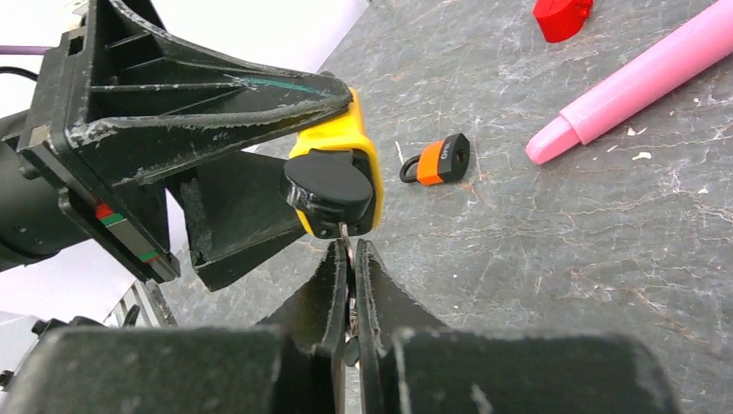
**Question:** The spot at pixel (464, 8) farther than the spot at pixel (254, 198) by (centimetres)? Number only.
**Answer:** 39.5

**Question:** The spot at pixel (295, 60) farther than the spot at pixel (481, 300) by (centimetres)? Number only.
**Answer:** 53.5

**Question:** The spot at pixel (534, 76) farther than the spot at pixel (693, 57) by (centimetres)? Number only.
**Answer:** 12.6

